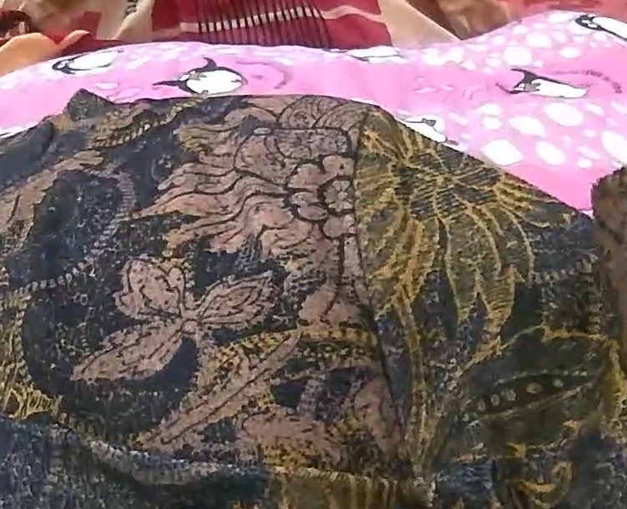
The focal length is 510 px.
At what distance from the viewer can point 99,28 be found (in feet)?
1.705

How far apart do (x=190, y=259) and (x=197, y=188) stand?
0.096 feet

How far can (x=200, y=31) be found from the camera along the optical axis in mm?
553

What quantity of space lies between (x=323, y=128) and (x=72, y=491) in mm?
128

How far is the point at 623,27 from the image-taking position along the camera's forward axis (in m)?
0.295

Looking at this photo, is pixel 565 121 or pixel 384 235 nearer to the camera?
pixel 384 235

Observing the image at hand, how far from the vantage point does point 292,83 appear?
0.260 meters

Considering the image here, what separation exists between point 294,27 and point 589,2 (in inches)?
15.66

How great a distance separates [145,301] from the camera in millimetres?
123

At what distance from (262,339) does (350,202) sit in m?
0.047

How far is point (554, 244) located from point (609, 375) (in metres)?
0.044

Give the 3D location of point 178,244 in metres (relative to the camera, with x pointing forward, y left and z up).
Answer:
(0.134, 0.036, 0.003)

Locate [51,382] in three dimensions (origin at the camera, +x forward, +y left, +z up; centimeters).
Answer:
(11.2, 6.5, -2.9)

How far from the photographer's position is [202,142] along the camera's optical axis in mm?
171

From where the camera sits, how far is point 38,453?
0.099m

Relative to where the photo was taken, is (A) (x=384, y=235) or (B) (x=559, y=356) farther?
(A) (x=384, y=235)

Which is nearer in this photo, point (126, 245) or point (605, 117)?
point (126, 245)

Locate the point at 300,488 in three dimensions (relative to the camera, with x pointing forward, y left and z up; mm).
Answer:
(93, 2, -46)

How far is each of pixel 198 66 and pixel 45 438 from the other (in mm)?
239

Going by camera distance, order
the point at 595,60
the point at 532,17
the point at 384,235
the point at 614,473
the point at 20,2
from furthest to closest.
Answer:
1. the point at 20,2
2. the point at 532,17
3. the point at 595,60
4. the point at 384,235
5. the point at 614,473

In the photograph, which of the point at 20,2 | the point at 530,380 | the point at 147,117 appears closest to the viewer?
the point at 530,380

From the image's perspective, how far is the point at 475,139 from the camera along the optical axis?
0.203 metres

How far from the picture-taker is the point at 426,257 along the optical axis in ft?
0.421
